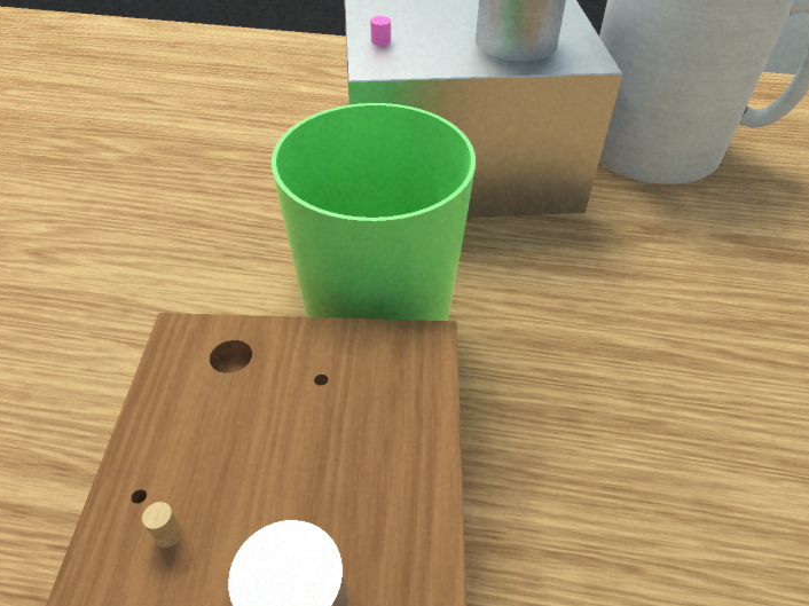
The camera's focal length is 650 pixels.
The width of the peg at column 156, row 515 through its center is 0.3 in.
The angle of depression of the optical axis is 47°.
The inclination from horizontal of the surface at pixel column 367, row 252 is 87°.
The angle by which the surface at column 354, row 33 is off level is 0°.
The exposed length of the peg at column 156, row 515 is 0.4 in.
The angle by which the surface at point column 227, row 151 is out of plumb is 90°.
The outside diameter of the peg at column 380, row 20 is 0.4 in.
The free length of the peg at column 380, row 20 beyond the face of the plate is 0.4 in.
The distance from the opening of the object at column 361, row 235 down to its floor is 3.3 in.
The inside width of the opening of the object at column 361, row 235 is 2.7 in.
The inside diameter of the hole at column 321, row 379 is 0.2 in.
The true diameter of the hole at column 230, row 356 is 0.5 in.
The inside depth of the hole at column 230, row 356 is 0.3 in.
